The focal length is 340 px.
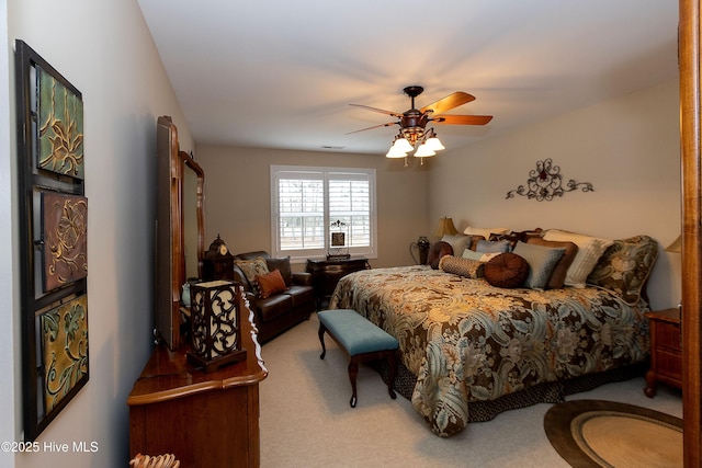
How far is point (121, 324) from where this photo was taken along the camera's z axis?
4.45 ft

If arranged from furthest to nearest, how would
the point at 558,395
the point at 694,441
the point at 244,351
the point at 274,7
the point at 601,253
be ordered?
the point at 601,253
the point at 558,395
the point at 274,7
the point at 244,351
the point at 694,441

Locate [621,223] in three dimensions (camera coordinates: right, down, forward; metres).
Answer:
(2.64, -0.11, 3.35)

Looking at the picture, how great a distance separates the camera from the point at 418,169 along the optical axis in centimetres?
632

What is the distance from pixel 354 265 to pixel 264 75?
3473mm

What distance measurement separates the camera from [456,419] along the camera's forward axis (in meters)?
2.14

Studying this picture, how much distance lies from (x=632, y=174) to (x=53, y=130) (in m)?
4.15

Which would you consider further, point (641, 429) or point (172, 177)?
point (641, 429)

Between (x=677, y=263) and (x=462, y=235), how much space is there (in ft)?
7.71

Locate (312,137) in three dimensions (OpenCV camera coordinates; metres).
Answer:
(-0.53, -1.31, 4.66)

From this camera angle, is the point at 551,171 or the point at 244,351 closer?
the point at 244,351

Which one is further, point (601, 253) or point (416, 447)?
point (601, 253)

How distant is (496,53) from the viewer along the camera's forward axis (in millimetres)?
2350

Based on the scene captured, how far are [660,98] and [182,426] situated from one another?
4.16 meters

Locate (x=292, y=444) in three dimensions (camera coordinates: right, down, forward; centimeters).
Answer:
(-37, 134, 219)

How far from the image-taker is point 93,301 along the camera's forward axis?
109 cm

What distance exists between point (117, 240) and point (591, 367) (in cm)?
326

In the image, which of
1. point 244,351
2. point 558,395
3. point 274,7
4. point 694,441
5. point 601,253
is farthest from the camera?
point 601,253

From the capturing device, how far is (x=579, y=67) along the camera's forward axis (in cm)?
262

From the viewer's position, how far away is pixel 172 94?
2.84m

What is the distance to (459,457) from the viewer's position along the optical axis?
80.8 inches

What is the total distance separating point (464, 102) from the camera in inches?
99.0

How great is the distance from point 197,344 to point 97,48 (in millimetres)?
1130
